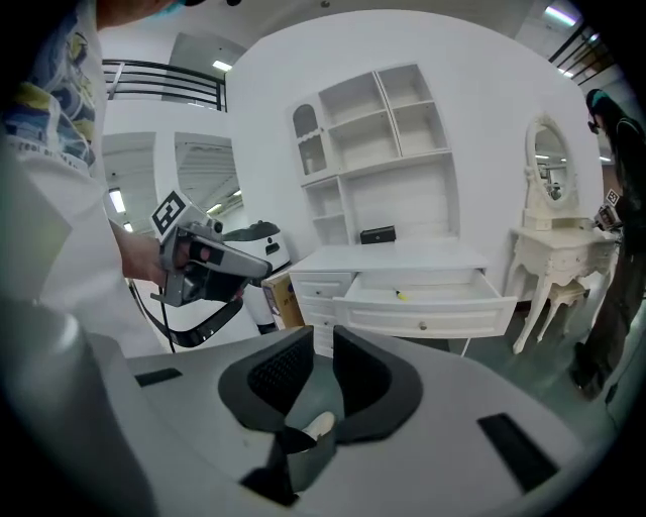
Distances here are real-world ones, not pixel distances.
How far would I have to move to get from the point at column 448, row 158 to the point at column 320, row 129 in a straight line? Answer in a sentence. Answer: A string stretched from the point at column 448, row 158 to the point at column 320, row 129 would measure 81.9 cm.
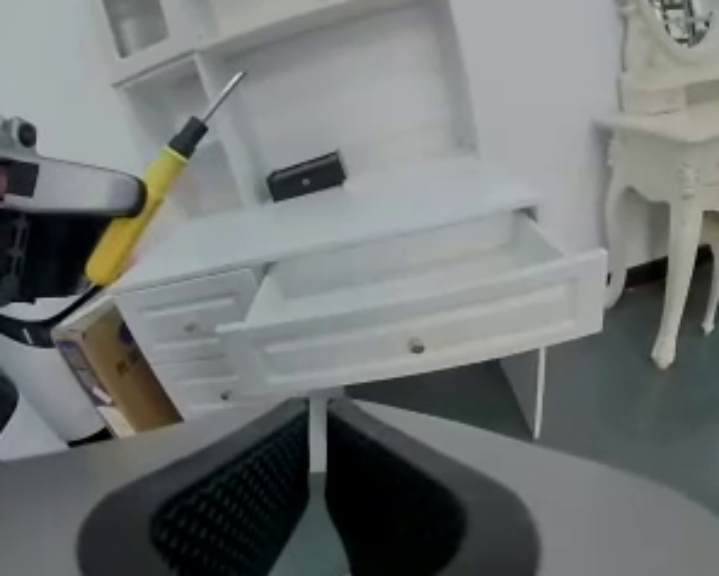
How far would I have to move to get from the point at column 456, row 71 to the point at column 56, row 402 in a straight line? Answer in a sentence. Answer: A string stretched from the point at column 456, row 71 to the point at column 56, row 402 would measure 159.6 cm.
